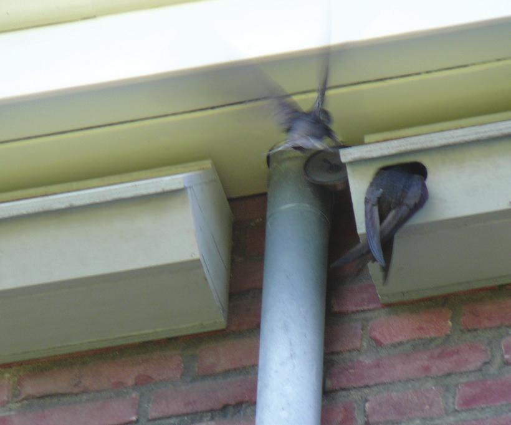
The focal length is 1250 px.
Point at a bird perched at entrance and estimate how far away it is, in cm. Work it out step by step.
Pixel: (389, 211)
Edge pixels: (361, 265), (415, 162)
Size in the image = √((415 − 361)² + (265 − 162)²) = 116 px
Physical size ≈ 13.4 cm
Distance = focal length × physical size ÷ size in the image = 1250 × 13.4 ÷ 116 = 144.4 cm
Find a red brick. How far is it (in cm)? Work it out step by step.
Pixel: (101, 375)
Edge pixels: (19, 386), (181, 364)
Size in the image = √((181 − 19)² + (386 − 364)²) = 163 px
Physical size ≈ 20.6 cm
Distance = focal length × physical size ÷ size in the image = 1250 × 20.6 ÷ 163 = 158.0 cm
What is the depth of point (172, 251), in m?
1.48
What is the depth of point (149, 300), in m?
1.52
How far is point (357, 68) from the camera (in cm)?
152.9
